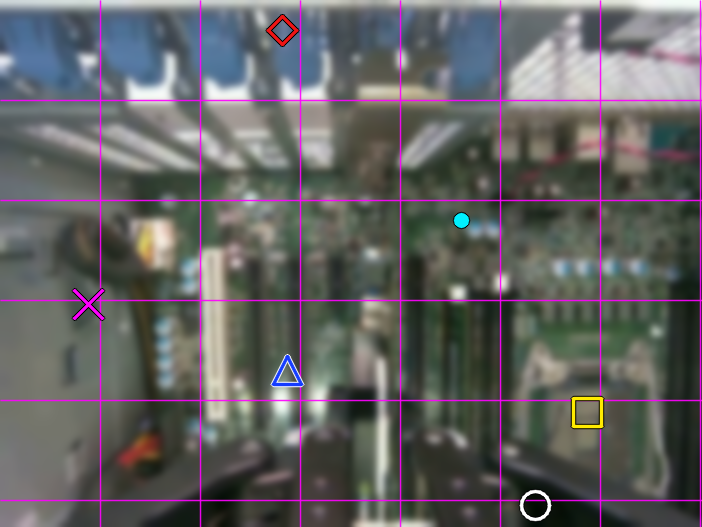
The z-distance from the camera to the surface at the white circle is 91 millimetres.
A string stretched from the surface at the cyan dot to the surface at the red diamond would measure 151 millimetres.
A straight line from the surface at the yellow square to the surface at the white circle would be 169 millimetres long.
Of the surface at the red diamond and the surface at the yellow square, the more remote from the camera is the surface at the yellow square.
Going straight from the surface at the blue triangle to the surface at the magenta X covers 98 millimetres.
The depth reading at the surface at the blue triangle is 227 millimetres.
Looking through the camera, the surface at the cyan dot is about 225 millimetres away.
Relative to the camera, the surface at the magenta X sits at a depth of 178 millimetres.
